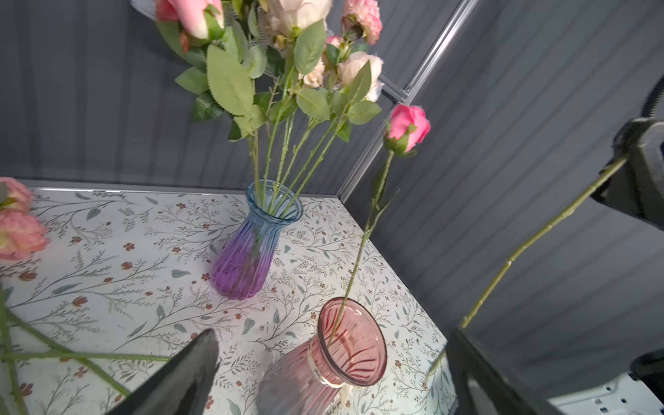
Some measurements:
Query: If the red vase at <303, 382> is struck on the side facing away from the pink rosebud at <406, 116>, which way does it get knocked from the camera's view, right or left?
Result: Right
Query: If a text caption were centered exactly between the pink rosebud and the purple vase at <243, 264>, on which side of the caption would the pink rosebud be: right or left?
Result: Right
